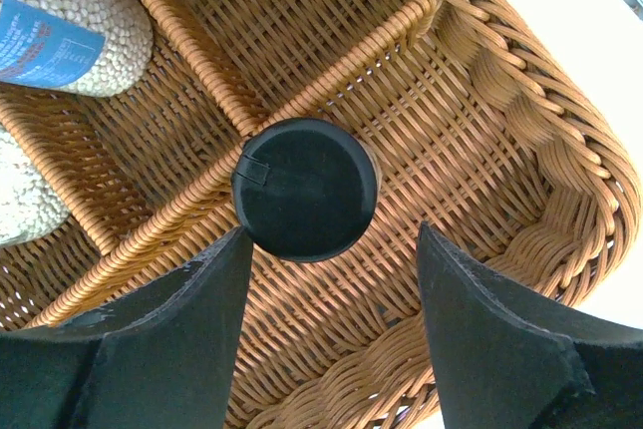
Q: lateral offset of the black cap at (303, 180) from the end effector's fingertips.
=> Left by 0.8 cm
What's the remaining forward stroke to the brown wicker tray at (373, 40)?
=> 6.4 cm
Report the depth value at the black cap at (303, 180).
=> 11.8 cm
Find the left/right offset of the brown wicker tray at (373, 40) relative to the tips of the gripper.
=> Right by 1.5 cm
